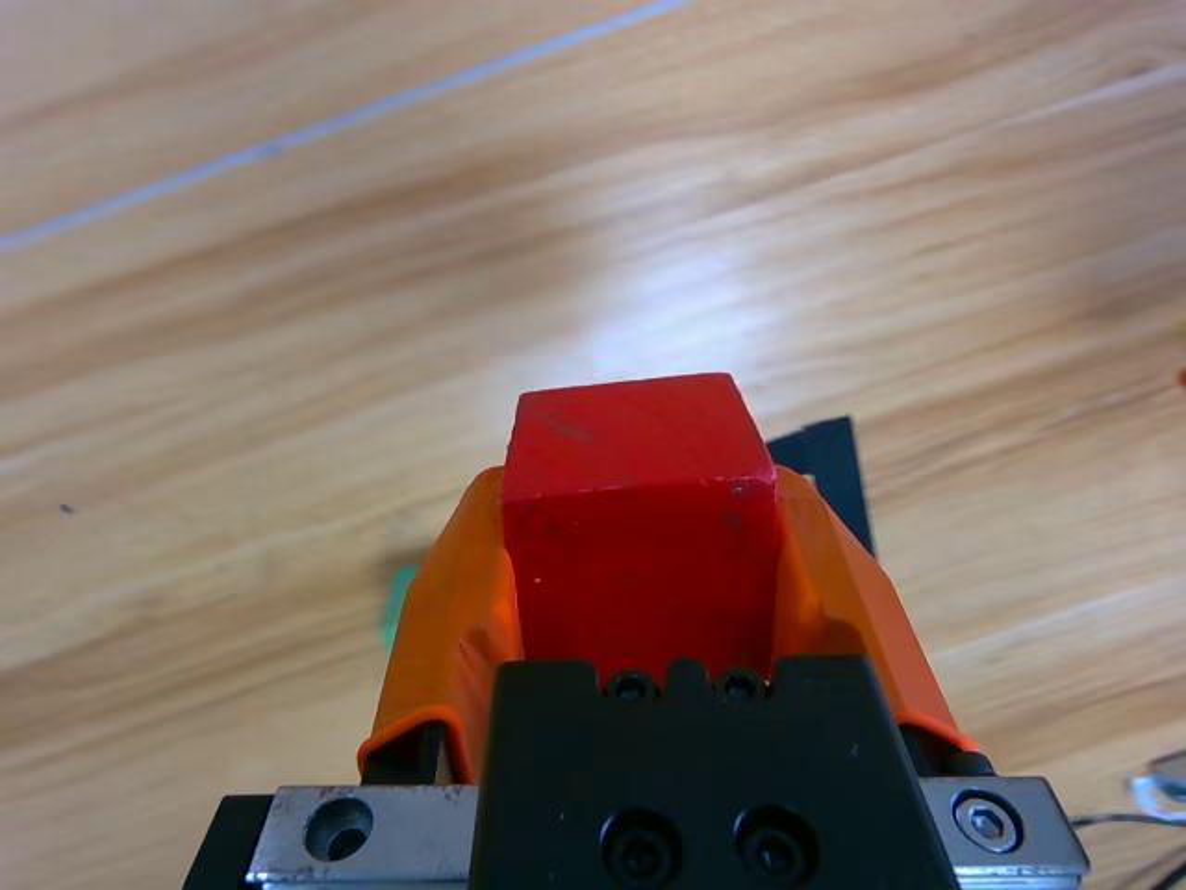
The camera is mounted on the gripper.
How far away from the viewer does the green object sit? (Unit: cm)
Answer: 29.2 cm
